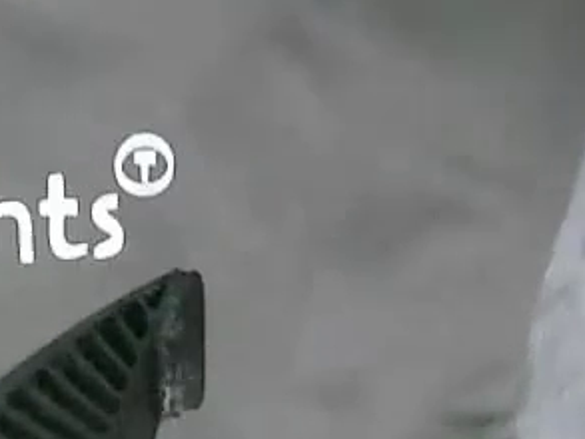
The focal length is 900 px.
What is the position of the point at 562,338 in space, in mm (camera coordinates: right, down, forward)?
(63, 28, 215)

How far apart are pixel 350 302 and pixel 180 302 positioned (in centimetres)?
9.2

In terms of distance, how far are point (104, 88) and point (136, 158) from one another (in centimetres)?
1.6

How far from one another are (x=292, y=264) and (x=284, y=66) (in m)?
0.051

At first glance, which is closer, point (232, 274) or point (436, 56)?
point (436, 56)

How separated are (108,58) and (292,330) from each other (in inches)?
3.14

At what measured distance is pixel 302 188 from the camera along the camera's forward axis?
0.198m

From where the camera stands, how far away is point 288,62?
177 millimetres

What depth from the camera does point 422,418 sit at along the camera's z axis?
227mm

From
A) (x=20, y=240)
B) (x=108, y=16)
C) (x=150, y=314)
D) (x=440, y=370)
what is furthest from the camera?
(x=440, y=370)

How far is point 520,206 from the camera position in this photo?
20.1cm

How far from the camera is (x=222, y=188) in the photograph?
19.4 cm

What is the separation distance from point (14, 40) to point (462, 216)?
0.103 meters

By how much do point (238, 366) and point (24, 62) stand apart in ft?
0.296

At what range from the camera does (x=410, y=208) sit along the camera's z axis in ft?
0.658

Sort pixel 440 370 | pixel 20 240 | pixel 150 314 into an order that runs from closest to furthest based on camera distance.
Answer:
pixel 150 314, pixel 20 240, pixel 440 370

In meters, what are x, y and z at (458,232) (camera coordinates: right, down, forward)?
(0.037, 0.003, 0.205)

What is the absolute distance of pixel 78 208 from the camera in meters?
0.191

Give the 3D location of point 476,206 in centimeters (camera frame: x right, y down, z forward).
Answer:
(4.1, -0.3, 20.2)

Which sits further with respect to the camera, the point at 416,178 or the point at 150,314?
the point at 416,178

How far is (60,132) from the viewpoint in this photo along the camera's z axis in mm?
184

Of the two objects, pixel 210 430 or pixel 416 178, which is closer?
pixel 416 178

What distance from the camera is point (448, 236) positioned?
20.5cm
